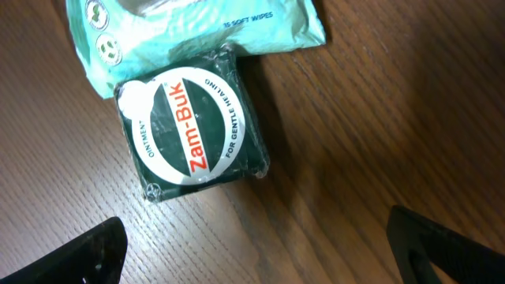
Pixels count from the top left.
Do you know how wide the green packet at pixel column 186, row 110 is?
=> 6.3 centimetres
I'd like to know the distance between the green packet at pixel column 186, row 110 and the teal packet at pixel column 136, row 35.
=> 3.9 centimetres
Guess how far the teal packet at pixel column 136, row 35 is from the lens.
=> 11.2 centimetres
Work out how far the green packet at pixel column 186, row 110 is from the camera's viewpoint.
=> 12.2 centimetres
